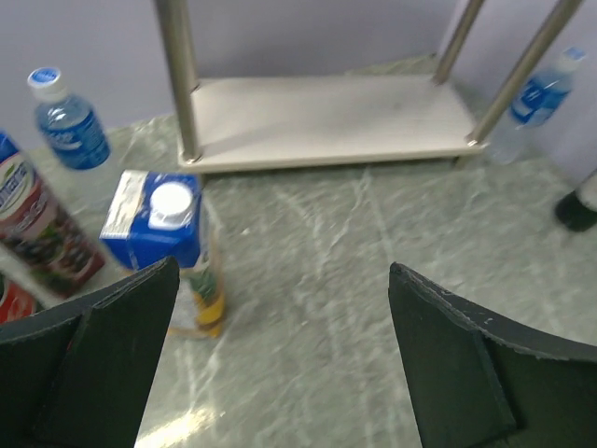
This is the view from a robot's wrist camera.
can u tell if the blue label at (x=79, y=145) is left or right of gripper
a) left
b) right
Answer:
a
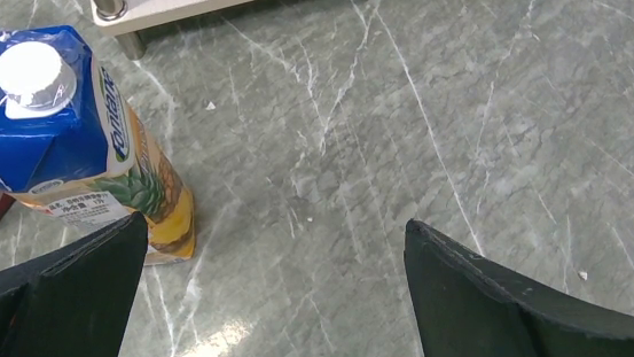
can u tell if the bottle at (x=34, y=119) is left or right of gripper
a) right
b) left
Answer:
b
